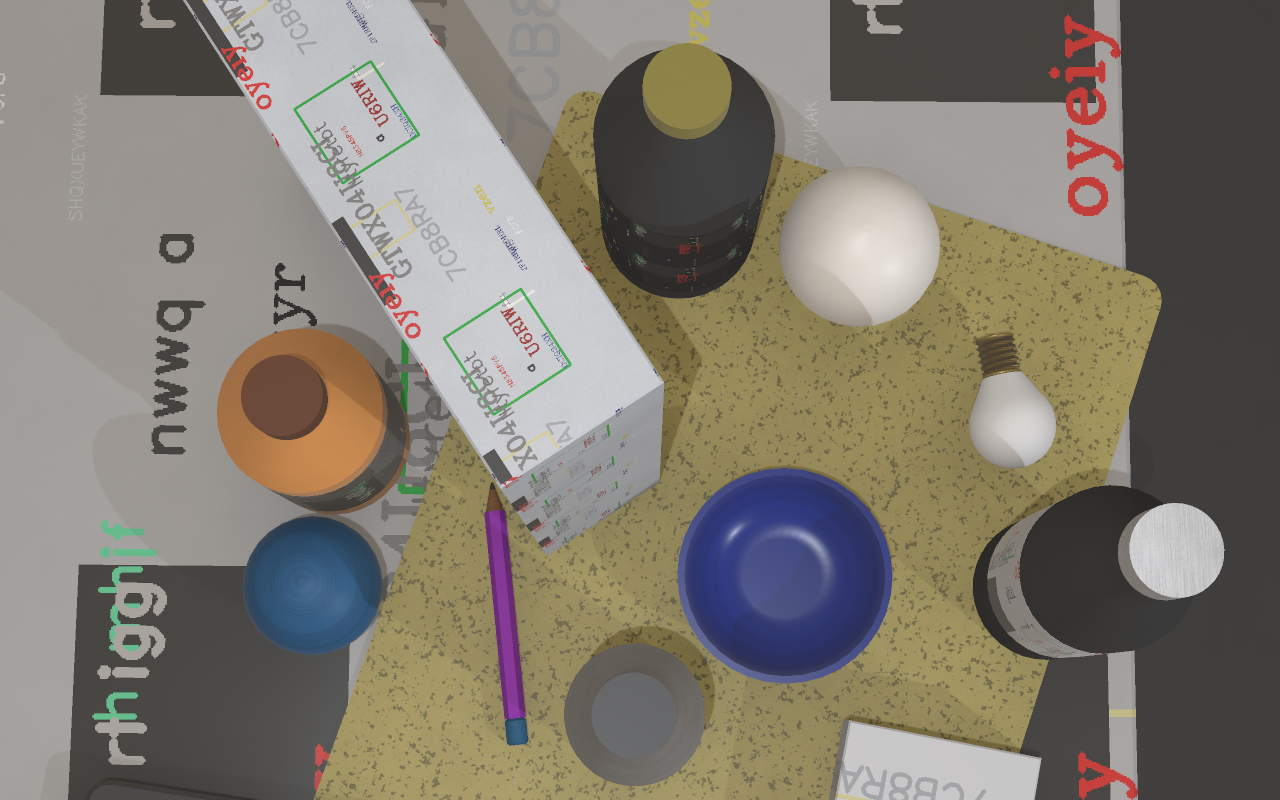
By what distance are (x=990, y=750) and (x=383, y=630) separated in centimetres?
25.7

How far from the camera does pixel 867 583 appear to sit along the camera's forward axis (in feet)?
2.931

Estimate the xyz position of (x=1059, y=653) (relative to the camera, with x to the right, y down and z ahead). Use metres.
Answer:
(0.162, 0.098, 0.831)

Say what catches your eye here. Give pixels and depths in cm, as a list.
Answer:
- bottle (1095, 573): 72.8 cm

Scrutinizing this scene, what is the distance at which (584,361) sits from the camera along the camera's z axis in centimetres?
62.7

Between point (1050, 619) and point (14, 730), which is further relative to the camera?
point (14, 730)

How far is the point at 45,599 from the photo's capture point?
0.909 meters

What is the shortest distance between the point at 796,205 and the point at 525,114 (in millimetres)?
135

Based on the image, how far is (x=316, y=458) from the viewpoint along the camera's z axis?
809 millimetres

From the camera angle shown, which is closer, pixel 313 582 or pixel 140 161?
pixel 313 582

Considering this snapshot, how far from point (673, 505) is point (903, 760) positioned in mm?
144

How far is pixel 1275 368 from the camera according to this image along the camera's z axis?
172.6 cm

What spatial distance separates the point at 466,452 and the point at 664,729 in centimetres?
20.2

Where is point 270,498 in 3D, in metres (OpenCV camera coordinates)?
(-0.158, 0.042, 0.915)

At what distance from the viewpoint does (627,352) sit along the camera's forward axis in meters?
0.627

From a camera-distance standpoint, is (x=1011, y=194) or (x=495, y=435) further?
(x=1011, y=194)

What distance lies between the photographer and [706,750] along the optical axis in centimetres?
89.8

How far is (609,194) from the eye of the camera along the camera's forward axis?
79.8cm
